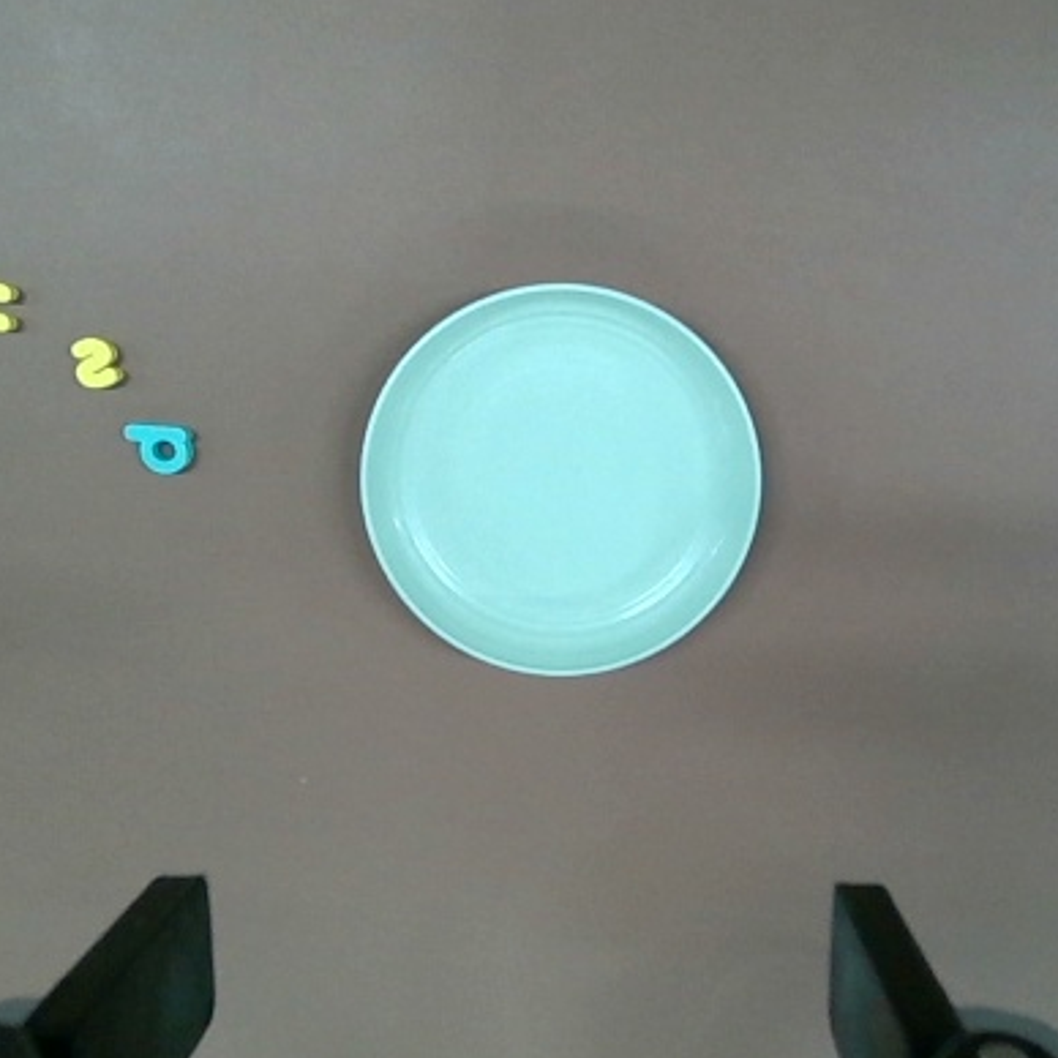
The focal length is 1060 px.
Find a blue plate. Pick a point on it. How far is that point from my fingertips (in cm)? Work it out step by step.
Where the fingertips would meet: pixel (531, 906), depth ≈ 16.4 cm
Blue plate: pixel (560, 489), depth ≈ 54.3 cm
Forward = object depth − fingertip depth = 54.3 − 16.4 = 37.9 cm
Right of the fingertips ≈ -1.0 cm
Down from the fingertips ≈ -7.7 cm
Total distance = √(forward² + right² + down²) = √(37.9² + (-1.0)² + (-7.7)²) = 38.7 cm
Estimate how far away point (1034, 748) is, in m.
0.585
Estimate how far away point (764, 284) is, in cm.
52.5
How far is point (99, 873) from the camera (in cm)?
59.5
